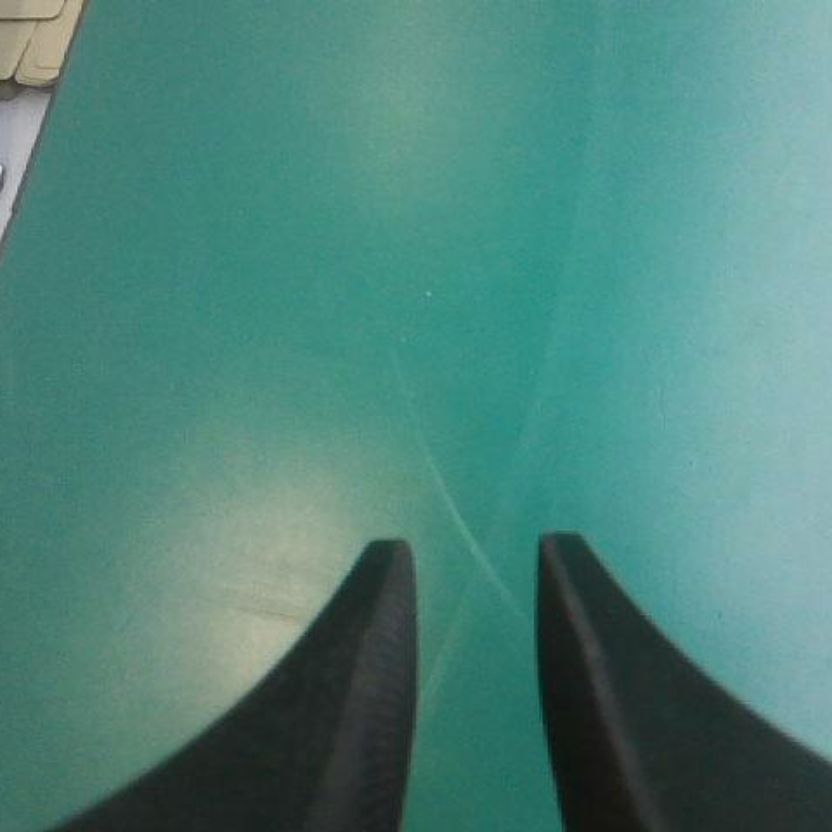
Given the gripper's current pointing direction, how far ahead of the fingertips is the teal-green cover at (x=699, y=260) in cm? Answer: 13.4 cm
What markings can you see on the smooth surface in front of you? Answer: It has a thin, pale curved line, like a scratch, and a few tiny specks.
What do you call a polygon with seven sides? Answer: A heptagon
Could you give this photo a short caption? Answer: Open gripper over a teal-green surface
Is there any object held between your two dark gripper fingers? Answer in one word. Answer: No
